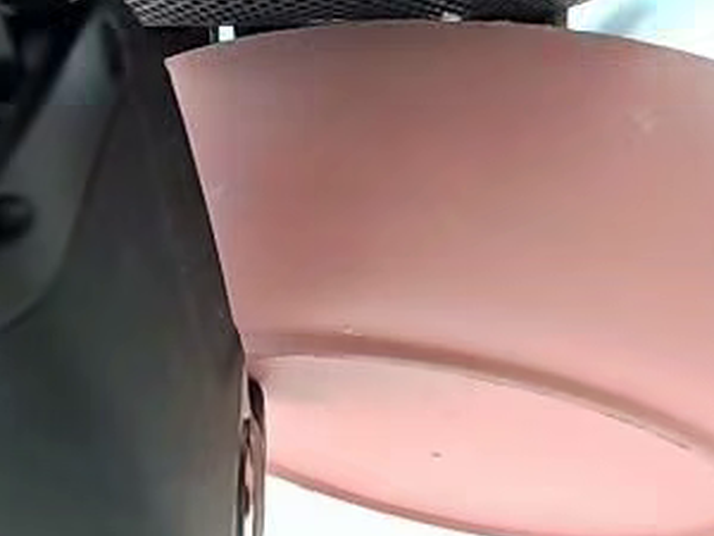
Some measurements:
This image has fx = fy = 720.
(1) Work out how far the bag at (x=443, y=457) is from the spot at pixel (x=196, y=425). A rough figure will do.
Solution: not in view
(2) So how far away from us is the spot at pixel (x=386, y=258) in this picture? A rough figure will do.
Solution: 8 cm
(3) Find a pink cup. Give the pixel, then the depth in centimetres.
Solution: (x=600, y=291), 8 cm
